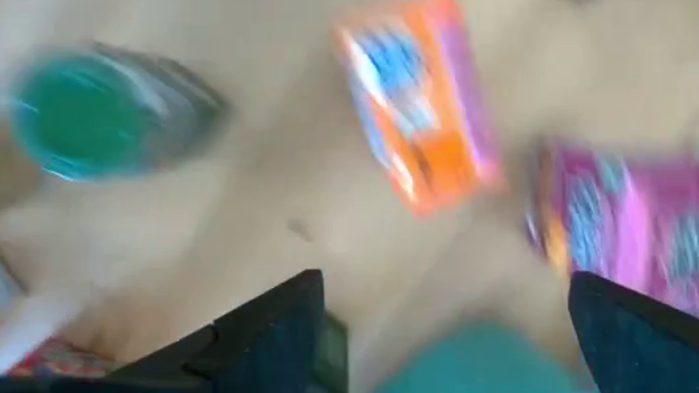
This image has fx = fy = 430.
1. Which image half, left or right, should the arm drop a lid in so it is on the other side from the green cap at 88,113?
Right
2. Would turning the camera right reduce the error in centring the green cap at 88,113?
No
